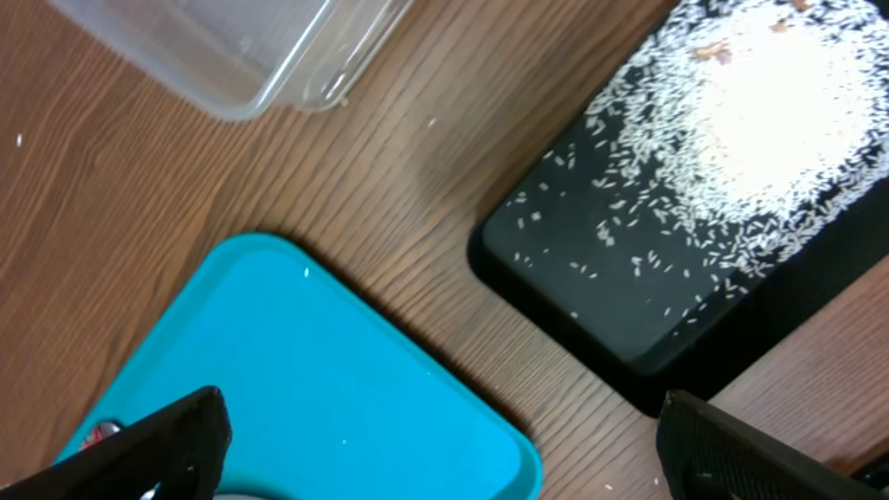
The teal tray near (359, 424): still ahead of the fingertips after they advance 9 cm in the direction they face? Yes.
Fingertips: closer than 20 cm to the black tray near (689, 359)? No.
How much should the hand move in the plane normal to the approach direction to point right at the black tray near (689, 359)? Right 17.4 cm and down 13.0 cm.
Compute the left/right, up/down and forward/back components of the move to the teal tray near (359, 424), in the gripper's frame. Left 6.6 cm, down 20.4 cm and forward 19.4 cm.
